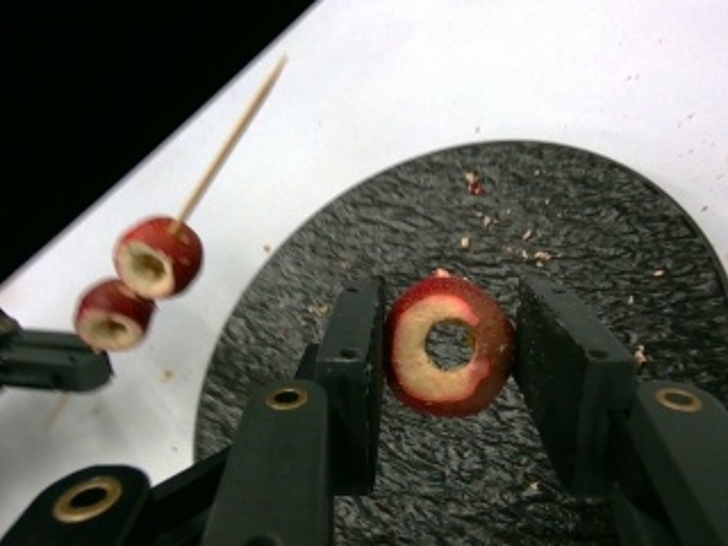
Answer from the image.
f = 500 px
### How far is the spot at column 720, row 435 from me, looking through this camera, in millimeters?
54 millimeters

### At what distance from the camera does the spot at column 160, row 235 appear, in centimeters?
19.0 centimeters

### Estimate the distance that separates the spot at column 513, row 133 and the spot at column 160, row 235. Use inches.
7.3 inches

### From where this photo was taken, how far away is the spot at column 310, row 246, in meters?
0.259 meters

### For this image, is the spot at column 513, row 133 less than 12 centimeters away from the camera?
no

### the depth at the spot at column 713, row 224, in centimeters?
17.8 centimeters

